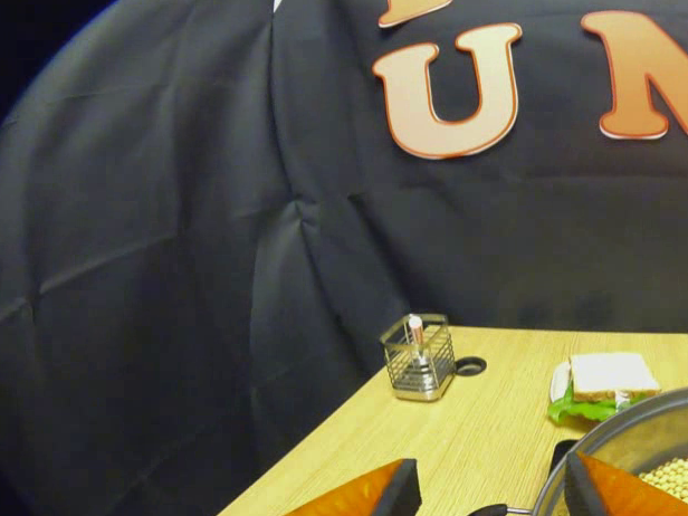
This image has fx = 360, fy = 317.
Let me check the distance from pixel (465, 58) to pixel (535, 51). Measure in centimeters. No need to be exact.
13 cm.
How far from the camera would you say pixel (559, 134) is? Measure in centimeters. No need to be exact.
50 cm.
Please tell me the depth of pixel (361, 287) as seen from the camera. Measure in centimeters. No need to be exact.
84 cm.
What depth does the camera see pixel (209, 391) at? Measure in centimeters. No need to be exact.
62 cm.
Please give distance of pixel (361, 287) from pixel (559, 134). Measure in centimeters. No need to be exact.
56 cm.
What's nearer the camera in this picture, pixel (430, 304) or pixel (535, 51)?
Pixel (535, 51).
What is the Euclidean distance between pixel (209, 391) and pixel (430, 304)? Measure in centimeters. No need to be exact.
55 cm.
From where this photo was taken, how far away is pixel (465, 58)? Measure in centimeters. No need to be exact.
56 cm.
